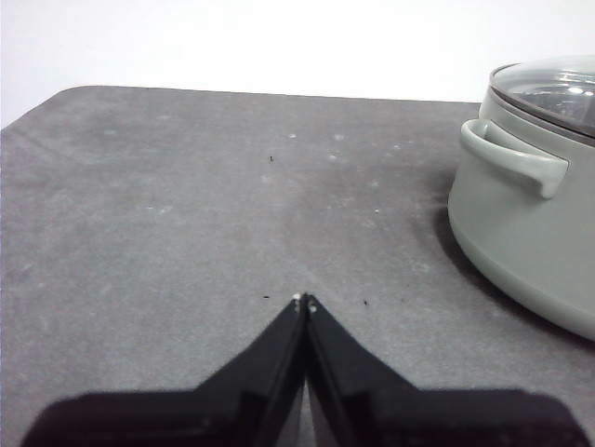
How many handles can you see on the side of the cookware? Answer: Just one handle.
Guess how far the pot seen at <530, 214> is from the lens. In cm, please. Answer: Around 27.3 centimeters.
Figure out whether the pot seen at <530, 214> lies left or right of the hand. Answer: The pot seen at <530, 214>? right.
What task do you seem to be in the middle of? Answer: It isn't clear from this one view, as my gripper is empty and not touching anything.
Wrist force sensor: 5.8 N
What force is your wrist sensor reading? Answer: 5.8 N
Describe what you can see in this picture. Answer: A dark gripper points out over a mottled grey surface, with a pale grey-green pot with a clear lid partly in view on the right and a plain white background behind.
